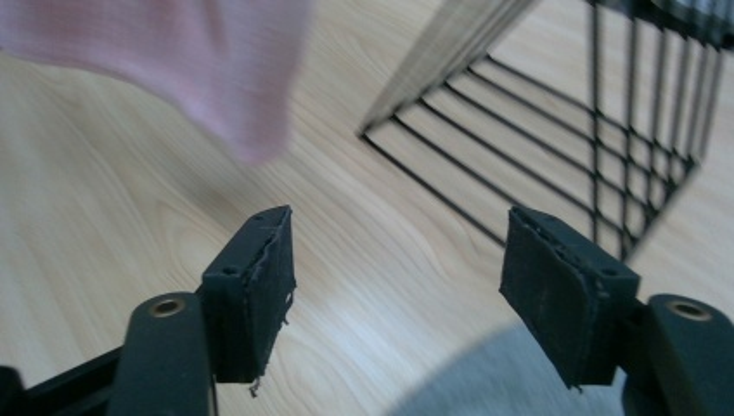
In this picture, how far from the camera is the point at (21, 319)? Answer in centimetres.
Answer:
20.6 centimetres or so.
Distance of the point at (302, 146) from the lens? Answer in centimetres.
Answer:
That's 28.5 centimetres.
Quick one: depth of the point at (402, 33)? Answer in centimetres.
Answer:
About 37.7 centimetres.
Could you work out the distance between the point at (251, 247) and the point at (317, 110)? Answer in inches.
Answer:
Approximately 9.8 inches.
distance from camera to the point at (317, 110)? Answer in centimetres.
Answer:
The camera is 31.0 centimetres from the point at (317, 110).
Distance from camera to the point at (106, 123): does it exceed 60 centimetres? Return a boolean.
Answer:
false
